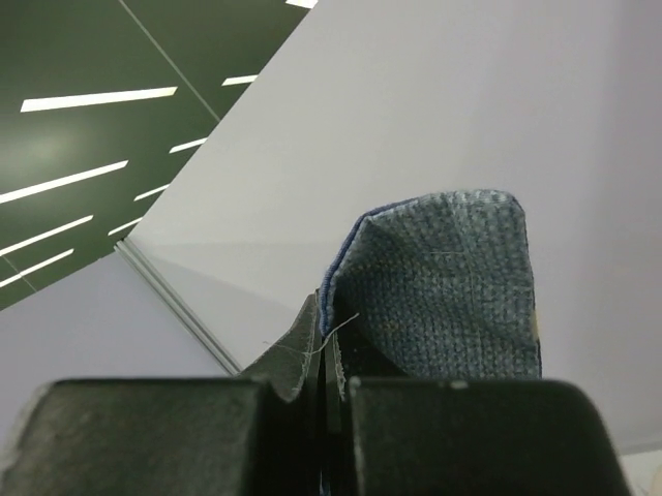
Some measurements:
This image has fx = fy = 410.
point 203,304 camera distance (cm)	101.6
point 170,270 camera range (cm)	100.9
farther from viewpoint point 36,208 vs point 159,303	point 36,208
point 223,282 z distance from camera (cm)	95.1
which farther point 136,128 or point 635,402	point 136,128
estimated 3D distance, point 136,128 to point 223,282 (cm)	161.0
